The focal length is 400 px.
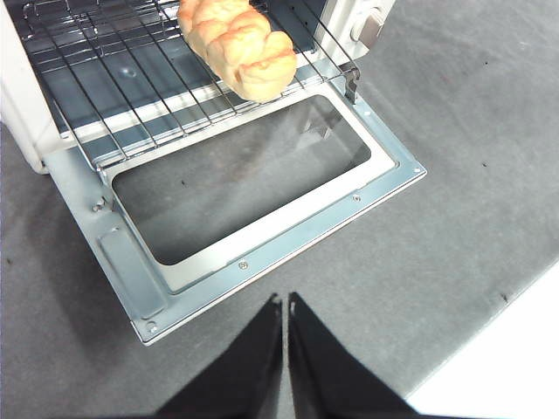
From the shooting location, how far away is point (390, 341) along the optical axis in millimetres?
343

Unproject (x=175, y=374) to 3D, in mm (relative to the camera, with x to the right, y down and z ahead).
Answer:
(-81, 122, 294)

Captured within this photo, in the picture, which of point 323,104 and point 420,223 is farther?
point 323,104

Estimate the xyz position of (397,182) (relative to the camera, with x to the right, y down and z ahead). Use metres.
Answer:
(0.104, -0.026, 0.371)

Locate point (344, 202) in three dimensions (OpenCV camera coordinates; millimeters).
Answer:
(51, -6, 348)

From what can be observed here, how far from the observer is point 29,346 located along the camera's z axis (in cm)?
27.9

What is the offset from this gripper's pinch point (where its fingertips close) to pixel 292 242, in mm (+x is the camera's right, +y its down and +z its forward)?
(5, -1, 184)

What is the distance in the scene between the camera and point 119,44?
0.38m

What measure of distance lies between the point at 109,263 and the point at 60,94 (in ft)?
0.55

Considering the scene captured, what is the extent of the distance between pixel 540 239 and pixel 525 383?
162 mm

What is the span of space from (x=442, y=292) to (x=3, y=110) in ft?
1.23

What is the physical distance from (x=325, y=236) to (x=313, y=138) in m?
0.14

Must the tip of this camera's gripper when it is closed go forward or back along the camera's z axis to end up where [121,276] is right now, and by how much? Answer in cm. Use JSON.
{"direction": "forward", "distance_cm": 13.7}

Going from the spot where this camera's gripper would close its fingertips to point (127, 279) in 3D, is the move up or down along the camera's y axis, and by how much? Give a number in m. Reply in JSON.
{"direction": "down", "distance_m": 0.021}

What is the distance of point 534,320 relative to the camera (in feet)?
1.27

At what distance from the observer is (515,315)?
0.39 meters

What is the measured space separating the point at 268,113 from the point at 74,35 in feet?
0.61

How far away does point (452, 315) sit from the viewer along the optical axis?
0.37 m

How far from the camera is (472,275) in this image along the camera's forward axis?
0.40 m

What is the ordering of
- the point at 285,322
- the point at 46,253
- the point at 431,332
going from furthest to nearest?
the point at 431,332, the point at 46,253, the point at 285,322

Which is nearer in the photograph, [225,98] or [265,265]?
[265,265]

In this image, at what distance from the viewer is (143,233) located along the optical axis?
0.34 m

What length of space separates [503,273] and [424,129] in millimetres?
182

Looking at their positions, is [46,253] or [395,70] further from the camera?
[395,70]

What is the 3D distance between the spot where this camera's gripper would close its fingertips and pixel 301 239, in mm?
188

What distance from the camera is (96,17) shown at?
1.204ft

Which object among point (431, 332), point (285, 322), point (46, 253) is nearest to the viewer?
point (285, 322)
